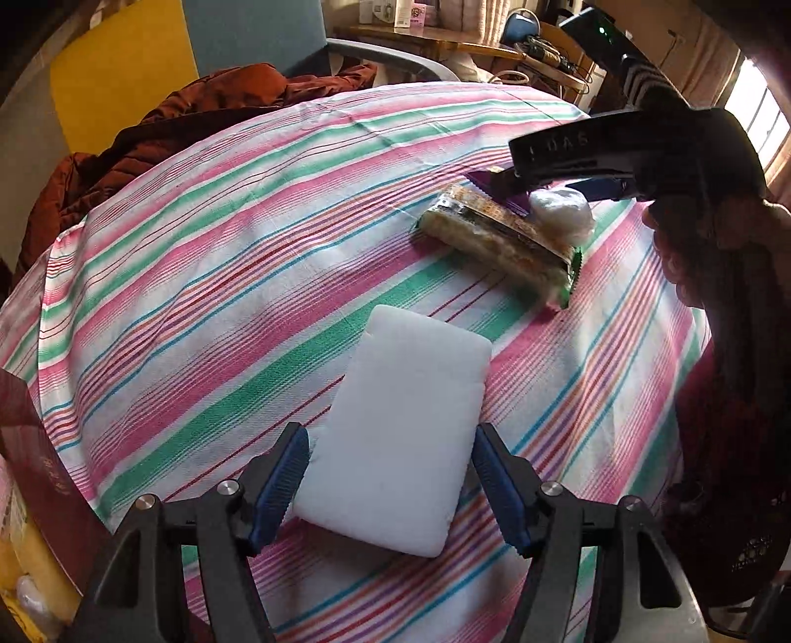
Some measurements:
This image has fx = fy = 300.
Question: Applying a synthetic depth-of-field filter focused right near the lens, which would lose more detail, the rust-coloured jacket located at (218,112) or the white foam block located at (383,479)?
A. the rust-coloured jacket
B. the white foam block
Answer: A

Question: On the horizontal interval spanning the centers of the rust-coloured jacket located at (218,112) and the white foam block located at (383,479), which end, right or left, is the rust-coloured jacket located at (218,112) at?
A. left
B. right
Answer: A

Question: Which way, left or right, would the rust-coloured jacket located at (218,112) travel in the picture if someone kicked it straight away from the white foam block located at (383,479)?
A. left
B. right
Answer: A

